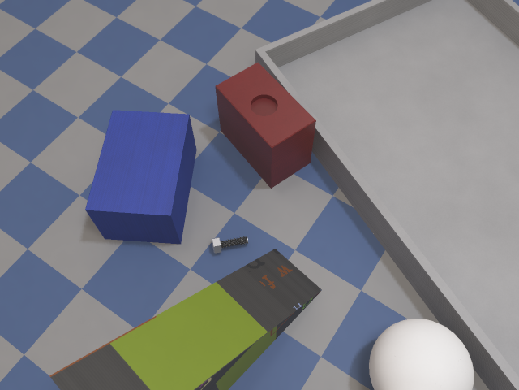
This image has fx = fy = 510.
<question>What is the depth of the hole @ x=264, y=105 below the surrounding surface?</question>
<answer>0.4 centimetres</answer>
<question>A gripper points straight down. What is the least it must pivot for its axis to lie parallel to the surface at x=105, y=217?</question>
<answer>0°</answer>
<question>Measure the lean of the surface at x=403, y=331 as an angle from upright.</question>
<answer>42°</answer>
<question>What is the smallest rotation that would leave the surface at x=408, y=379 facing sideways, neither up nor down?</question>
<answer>56°</answer>
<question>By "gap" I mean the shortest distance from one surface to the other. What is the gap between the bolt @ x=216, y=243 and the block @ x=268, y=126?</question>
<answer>4.2 centimetres</answer>
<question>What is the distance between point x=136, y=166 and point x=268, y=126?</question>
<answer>8.7 centimetres</answer>
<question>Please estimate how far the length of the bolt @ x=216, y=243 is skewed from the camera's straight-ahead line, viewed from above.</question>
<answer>80°</answer>
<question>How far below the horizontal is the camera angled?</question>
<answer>61°</answer>
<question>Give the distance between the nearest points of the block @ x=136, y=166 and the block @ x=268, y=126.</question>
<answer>2.4 centimetres</answer>
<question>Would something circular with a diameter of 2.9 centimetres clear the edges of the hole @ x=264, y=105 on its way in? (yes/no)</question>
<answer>no</answer>
